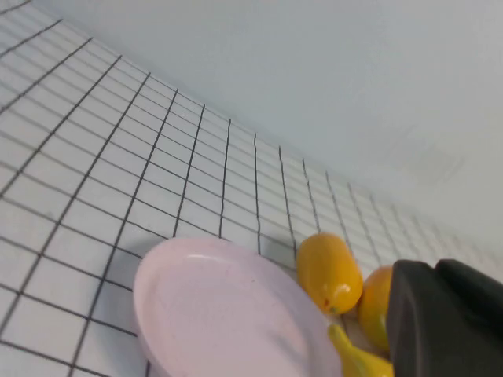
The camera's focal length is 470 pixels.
**The pink plate at (221, 313) doesn't move. Which way, right or left, does the fruit at (328, 275) need to travel in the image to reach it?**
left

**Is the fruit at (328, 275) under 0.024 metres wide? Yes or no?**
no

